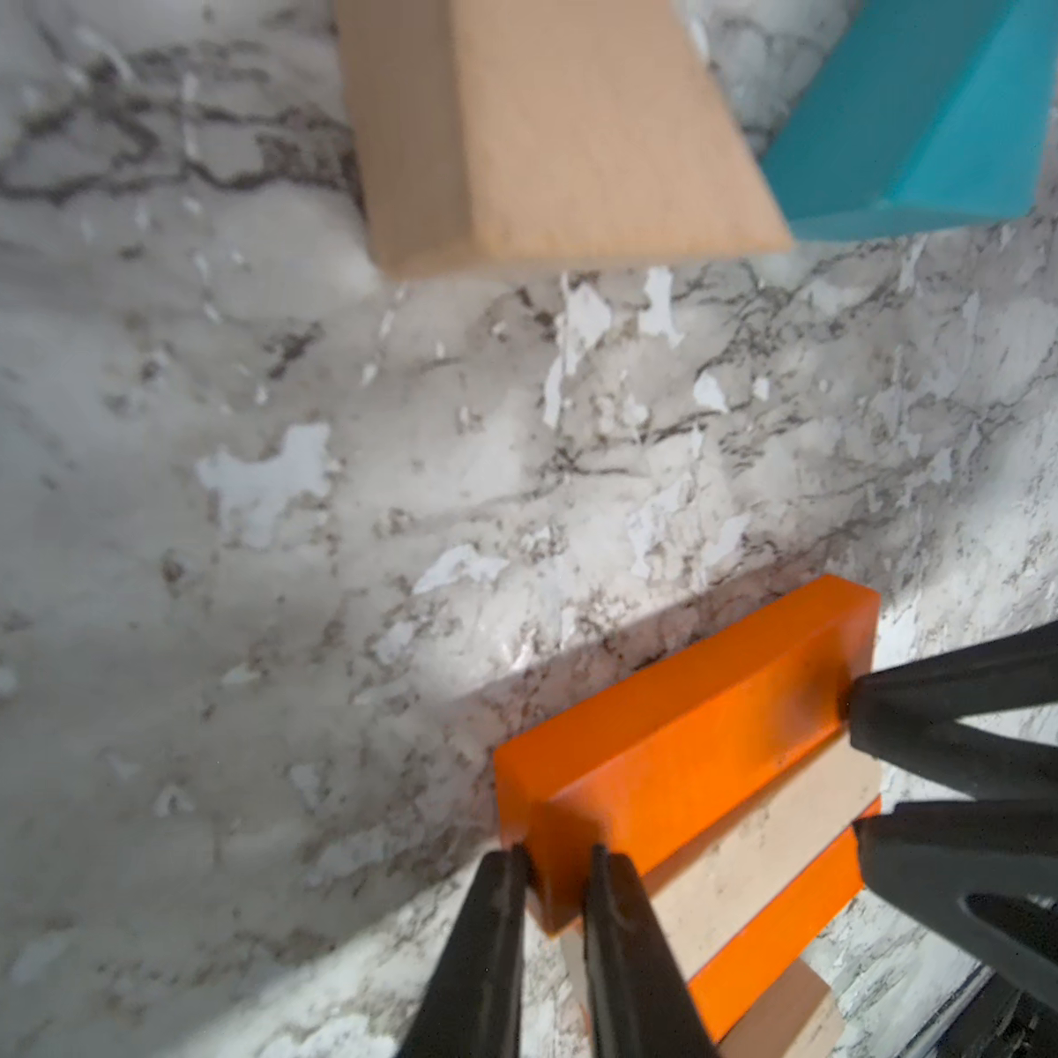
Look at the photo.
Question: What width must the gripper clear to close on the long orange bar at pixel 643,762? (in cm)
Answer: 3.1 cm

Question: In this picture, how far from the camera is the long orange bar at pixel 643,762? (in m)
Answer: 0.097 m

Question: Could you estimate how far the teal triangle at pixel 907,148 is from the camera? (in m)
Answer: 0.077 m

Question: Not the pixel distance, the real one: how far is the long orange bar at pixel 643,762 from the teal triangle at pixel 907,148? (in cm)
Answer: 9.0 cm

